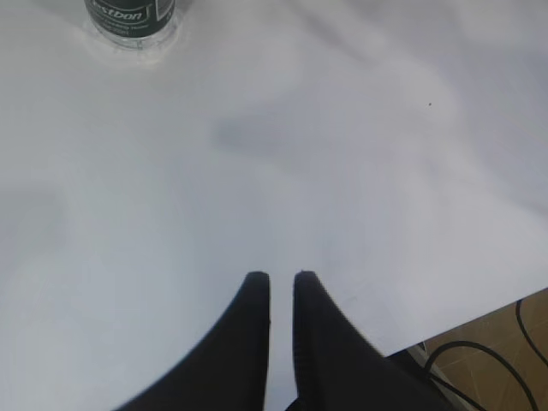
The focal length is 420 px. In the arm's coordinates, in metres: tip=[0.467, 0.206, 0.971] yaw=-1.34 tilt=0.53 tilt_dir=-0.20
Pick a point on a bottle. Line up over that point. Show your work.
Bottle: pixel (139, 25)
Where the gripper would land: (214, 262)
Offset right in the picture ≈ -0.056 m
Offset up in the picture ≈ 0.155 m
Picture right, in the arm's axes = (cos(yaw), sin(yaw)) = (cos(-1.34), sin(-1.34)) = (0.229, -0.973)
Picture up, in the arm's axes = (-sin(yaw), cos(yaw)) = (0.973, 0.229)
Move = offset right * picture right + offset up * picture up = -0.056 * (0.229, -0.973) + 0.155 * (0.973, 0.229) = (0.138, 0.090) m
Target = tip + move = (0.467, 0.206) + (0.138, 0.090) = (0.605, 0.296) m
Length of the move = sqrt(0.138^2 + 0.090^2) = 0.165 m
Already lined up (within 0.02 m)? 0.165 >= 0.02, so no
